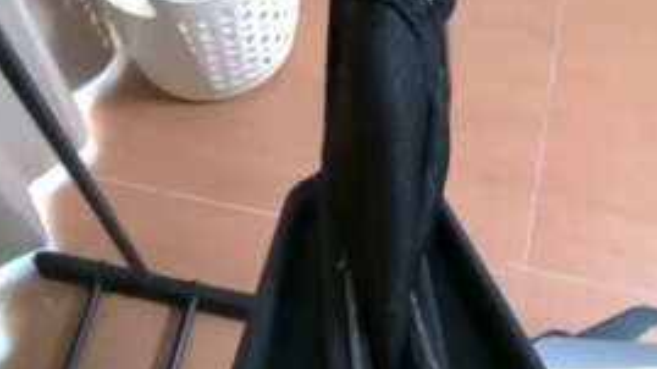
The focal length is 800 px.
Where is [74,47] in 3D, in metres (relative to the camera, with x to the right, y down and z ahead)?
(-0.440, -0.235, 1.373)

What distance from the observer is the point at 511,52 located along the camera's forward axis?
152.9 cm

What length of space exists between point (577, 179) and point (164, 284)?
0.727 meters

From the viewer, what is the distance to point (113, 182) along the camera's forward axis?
1.456 metres

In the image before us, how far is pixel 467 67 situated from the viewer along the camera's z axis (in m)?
1.515

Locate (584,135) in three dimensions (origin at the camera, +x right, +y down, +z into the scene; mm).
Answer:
(452, -85, 1432)

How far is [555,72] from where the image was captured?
59.06 inches

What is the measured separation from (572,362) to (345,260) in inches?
36.86

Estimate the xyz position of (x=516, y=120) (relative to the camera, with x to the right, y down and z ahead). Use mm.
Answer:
(336, -113, 1455)

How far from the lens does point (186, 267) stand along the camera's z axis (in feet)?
4.462

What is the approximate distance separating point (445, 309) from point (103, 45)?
4.827 feet

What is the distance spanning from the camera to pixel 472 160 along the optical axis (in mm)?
1422

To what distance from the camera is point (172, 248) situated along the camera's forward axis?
1381mm

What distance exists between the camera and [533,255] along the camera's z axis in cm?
132.5

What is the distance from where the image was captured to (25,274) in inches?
52.63
